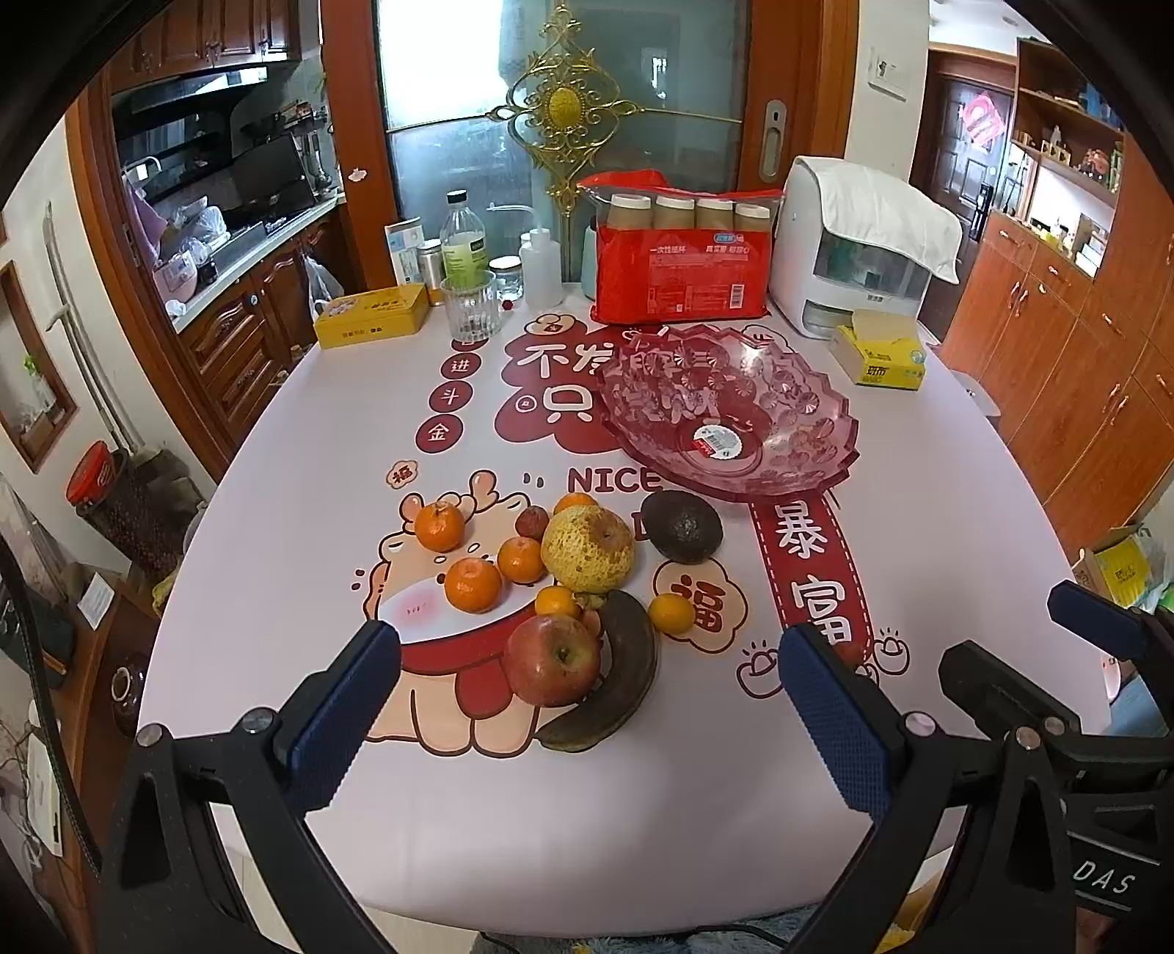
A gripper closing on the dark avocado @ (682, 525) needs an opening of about 2.9 inches.
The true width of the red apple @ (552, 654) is 2.6 inches.
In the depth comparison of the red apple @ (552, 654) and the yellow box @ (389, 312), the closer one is the red apple.
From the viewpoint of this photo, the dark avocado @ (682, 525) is 14.0 inches away.
